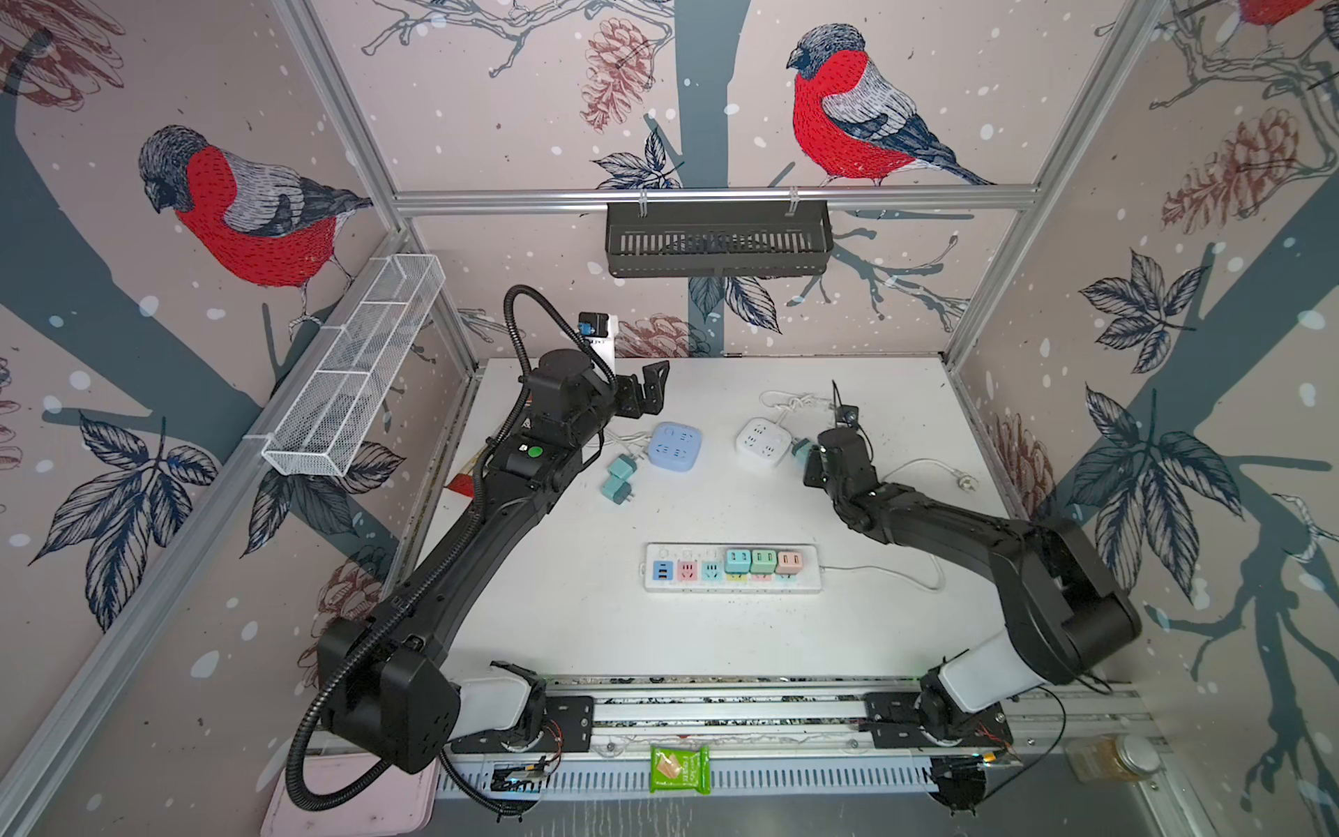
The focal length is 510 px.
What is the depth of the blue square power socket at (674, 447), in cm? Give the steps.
Edges: (649, 443), (700, 451)
Real size: about 10.9 cm
Size in pixels = sqrt((700 - 649)^2 + (451 - 443)^2) = 52 px
Distance from the camera = focal length * real size / size in pixels = 510 * 10.9 / 52 = 106.9 cm
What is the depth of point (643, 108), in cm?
85.8
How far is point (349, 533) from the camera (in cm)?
85.5
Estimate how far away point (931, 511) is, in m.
0.60
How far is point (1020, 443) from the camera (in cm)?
102.1
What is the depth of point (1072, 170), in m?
0.89
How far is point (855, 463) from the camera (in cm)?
71.9
